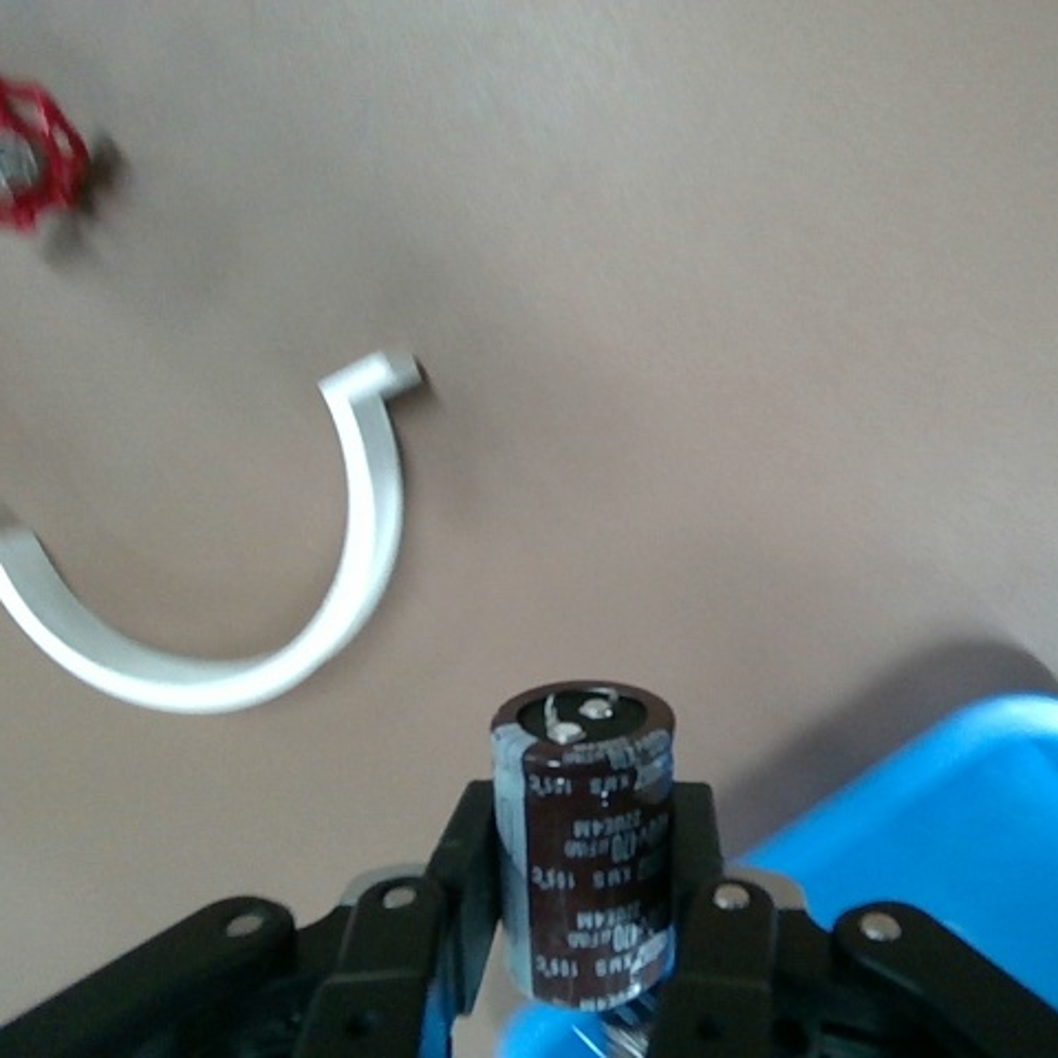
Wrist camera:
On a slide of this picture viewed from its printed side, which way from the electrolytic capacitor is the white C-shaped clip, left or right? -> left
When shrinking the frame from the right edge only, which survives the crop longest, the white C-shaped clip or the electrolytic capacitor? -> the white C-shaped clip
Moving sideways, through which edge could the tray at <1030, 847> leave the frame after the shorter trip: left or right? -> right
